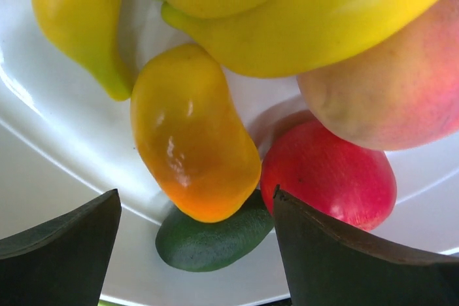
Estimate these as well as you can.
1. Suppose the frame gets spun around a half turn. Would the orange-yellow fruit at pixel <193, 137> then be to the left or right of the red fruit at pixel <329, 174>?
right
2. Scanning this photo from bottom to top, which do you reach first, the orange-yellow fruit at pixel <193, 137> or the green avocado at pixel <209, 238>?
the green avocado
3. Does a band rising from the image's bottom edge touch the red fruit at pixel <329, 174> before it touches the green avocado at pixel <209, 238>?
no
4. Is the horizontal gap from the red fruit at pixel <329, 174> to the left edge bigger than half the image width?
yes
5. Suppose a lens blur is added that grows stronger with distance from the camera. Which of the green avocado at pixel <209, 238> or the orange-yellow fruit at pixel <193, 137> would be more blurred?
the green avocado
